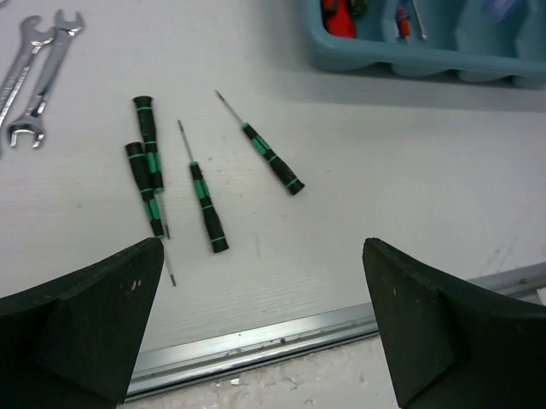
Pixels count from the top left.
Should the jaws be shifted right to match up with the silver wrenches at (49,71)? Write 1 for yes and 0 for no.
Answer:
0
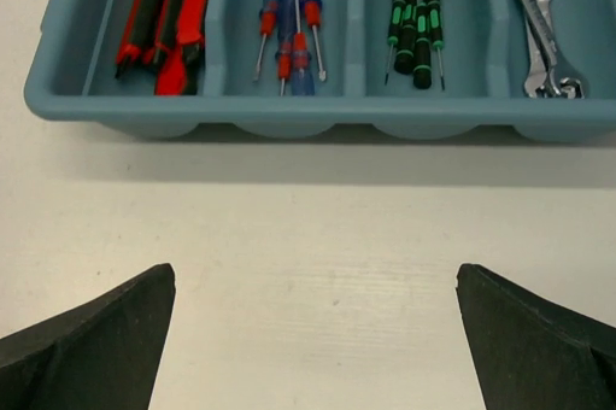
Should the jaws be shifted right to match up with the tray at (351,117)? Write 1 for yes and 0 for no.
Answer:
1
